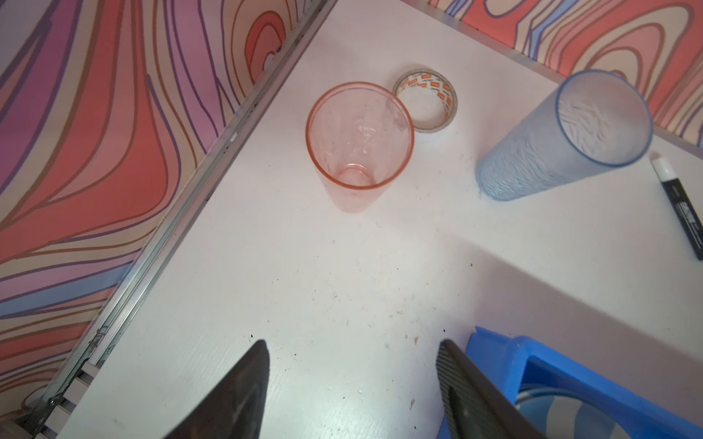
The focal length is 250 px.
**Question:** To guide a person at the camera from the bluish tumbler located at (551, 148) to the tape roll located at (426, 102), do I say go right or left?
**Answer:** Left.

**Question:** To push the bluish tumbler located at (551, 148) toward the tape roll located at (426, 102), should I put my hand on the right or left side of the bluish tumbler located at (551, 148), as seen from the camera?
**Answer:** Right.

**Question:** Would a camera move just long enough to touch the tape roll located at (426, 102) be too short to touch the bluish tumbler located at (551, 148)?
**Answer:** No.

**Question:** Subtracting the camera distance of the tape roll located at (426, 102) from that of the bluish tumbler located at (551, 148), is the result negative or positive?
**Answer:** Negative.

